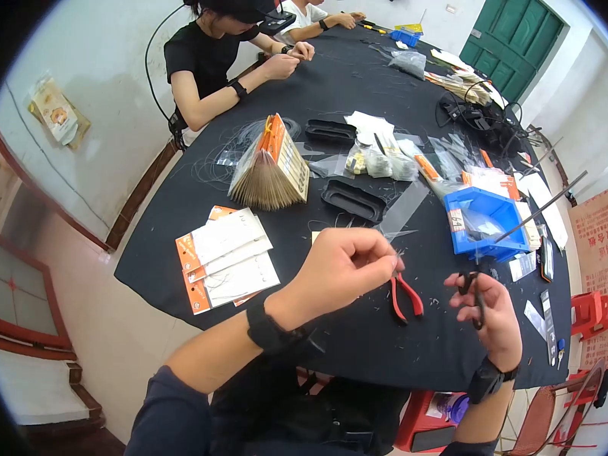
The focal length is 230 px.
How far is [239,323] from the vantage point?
0.265m

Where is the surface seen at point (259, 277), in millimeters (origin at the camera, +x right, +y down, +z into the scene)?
(-66, 73, 338)

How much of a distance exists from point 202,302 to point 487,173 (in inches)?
28.80

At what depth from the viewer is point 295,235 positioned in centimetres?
37.6

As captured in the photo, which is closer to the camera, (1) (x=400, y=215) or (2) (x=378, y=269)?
(2) (x=378, y=269)

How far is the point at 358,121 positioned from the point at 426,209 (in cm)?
26.1

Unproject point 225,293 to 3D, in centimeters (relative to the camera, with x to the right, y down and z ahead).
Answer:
(-11.6, 9.3, 31.9)

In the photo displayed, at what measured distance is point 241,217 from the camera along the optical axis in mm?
376

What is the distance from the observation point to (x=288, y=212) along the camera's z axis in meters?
0.397

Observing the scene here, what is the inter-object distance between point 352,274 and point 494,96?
4.369 ft

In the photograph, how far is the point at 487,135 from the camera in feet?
1.727

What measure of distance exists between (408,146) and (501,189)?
293 mm

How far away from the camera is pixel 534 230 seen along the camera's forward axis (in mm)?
378

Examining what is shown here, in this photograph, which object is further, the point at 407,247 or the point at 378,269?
the point at 407,247

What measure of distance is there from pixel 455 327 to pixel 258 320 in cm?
32.7

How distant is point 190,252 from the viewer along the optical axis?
1.095 feet

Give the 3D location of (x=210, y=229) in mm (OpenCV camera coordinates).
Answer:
(-153, 1, 361)

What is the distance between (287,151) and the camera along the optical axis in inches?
13.21

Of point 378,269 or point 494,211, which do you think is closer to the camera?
point 378,269

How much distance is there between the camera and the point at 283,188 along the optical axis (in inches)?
14.02

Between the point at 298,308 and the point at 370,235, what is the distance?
100 millimetres
